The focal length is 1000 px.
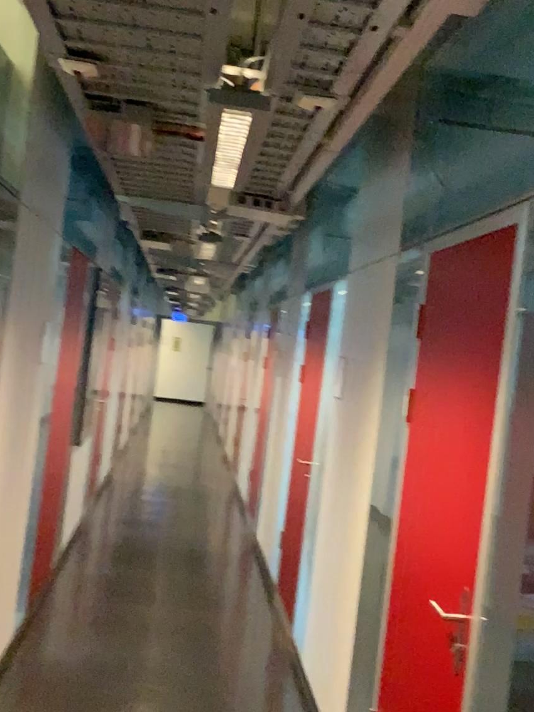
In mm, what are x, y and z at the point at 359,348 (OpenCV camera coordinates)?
(406, -36, 4396)

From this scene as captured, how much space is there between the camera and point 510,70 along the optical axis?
413 cm

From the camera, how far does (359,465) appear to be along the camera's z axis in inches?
164

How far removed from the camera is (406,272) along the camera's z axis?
3.97 metres

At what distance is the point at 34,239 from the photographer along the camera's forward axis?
14.3ft

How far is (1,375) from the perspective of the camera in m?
4.31

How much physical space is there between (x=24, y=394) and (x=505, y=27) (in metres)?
2.67

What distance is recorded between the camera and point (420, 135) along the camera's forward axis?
4.24m

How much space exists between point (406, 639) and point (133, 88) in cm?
174

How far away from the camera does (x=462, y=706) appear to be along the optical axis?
8.17 feet

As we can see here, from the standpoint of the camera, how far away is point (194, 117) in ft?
9.61

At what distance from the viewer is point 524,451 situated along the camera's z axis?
8.16ft

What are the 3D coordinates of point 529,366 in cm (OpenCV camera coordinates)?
(66, 3, 250)

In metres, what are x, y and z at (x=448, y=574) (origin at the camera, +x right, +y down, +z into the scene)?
(0.50, 0.59, 2.72)
